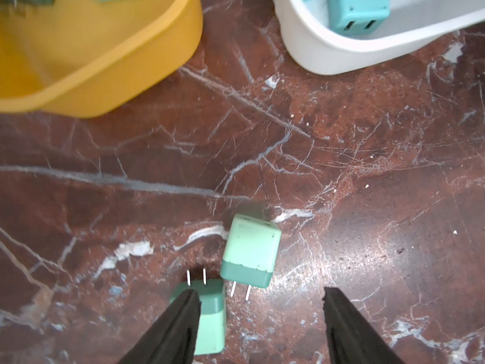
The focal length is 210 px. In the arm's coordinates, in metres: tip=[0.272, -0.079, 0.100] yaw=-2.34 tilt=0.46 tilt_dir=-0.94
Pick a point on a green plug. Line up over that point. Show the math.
Green plug: pixel (254, 235)
Spot straight below the gripper: (253, 248)
Gap right in the image ≈ 0.001 m
Gap up in the image ≈ 0.009 m
Image right, in the arm's axes = (cos(yaw), sin(yaw)) = (cos(-2.34), sin(-2.34)) = (-0.696, -0.718)
Image up, in the arm's axes = (-sin(yaw), cos(yaw)) = (0.718, -0.696)
Move = gap right · image right + gap up · image up = 0.001 · (-0.696, -0.718) + 0.009 · (0.718, -0.696) = (0.006, -0.007) m
Goal = tip + move = (0.272, -0.079) + (0.006, -0.007) = (0.278, -0.086) m
Distance to move = √(0.006² + (-0.007)²) = 0.009 m
Lined up before the move (within 0.02 m)? 0.009 < 0.02, so yes
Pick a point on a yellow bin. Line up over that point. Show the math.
Yellow bin: pixel (67, 59)
Spot straight below the gripper: (253, 248)
Gap right in the image ≈ -0.150 m
Gap up in the image ≈ 0.142 m
Image right, in the arm's axes = (cos(yaw), sin(yaw)) = (cos(-2.34), sin(-2.34)) = (-0.696, -0.718)
Image up, in the arm's axes = (-sin(yaw), cos(yaw)) = (0.718, -0.696)
Move = gap right · image right + gap up · image up = -0.150 · (-0.696, -0.718) + 0.142 · (0.718, -0.696) = (0.206, 0.009) m
Goal = tip + move = (0.272, -0.079) + (0.206, 0.009) = (0.478, -0.070) m
Distance to move = √(0.206² + 0.009²) = 0.206 m
Lined up before the move (within 0.02 m)? 0.206 ≥ 0.02, so no
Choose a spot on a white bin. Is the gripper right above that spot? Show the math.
White bin: pixel (425, 16)
Spot straight below the gripper: (253, 248)
Gap right in the image ≈ 0.153 m
Gap up in the image ≈ 0.184 m
Image right, in the arm's axes = (cos(yaw), sin(yaw)) = (cos(-2.34), sin(-2.34)) = (-0.696, -0.718)
Image up, in the arm's axes = (-sin(yaw), cos(yaw)) = (0.718, -0.696)
Move = gap right · image right + gap up · image up = 0.153 · (-0.696, -0.718) + 0.184 · (0.718, -0.696) = (0.026, -0.238) m
Goal = tip + move = (0.272, -0.079) + (0.026, -0.238) = (0.298, -0.317) m
Distance to move = √(0.026² + (-0.238)²) = 0.239 m
Lined up (within 0.02 m)? 0.239 ≥ 0.02, so no
